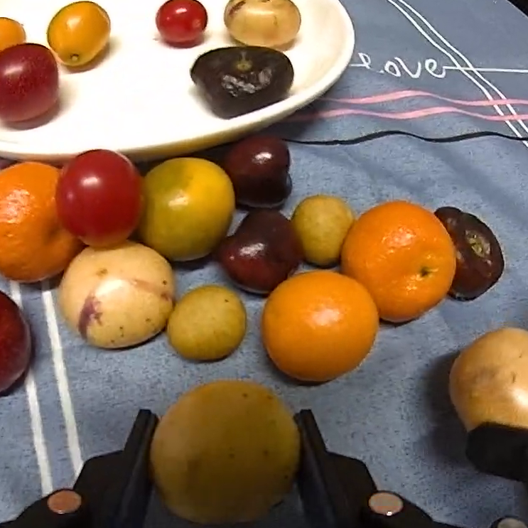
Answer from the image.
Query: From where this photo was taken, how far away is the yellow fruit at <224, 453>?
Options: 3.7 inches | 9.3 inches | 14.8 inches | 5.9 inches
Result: 3.7 inches
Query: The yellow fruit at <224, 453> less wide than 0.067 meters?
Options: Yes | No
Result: Yes
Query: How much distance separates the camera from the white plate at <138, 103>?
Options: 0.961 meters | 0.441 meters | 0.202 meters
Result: 0.202 meters
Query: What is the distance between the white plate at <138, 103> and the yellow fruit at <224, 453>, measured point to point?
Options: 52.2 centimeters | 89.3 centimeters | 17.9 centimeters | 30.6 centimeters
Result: 17.9 centimeters
